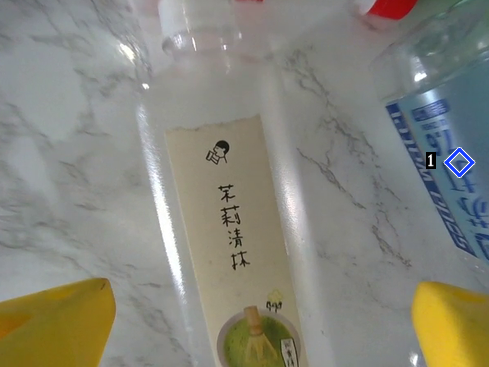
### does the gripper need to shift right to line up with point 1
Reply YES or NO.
YES

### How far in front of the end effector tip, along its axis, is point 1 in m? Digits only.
0.036

